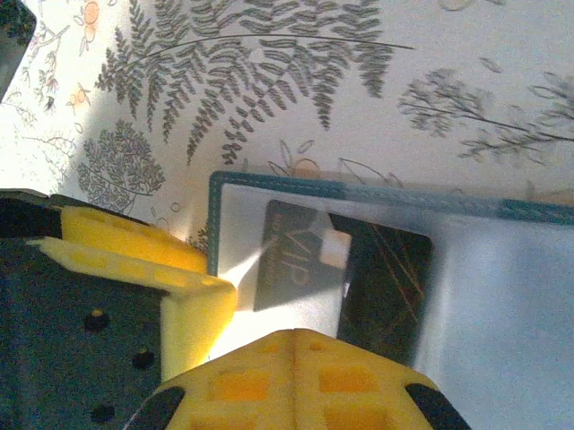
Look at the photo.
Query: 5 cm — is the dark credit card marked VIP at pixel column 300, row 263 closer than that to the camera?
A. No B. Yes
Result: A
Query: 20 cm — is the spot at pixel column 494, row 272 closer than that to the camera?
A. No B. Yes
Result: B
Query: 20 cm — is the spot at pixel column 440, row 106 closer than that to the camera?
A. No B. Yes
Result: B
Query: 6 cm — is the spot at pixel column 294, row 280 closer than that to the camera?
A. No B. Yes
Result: A
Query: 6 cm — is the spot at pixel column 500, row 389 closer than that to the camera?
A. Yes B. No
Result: B
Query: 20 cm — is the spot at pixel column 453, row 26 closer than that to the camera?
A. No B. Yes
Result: B
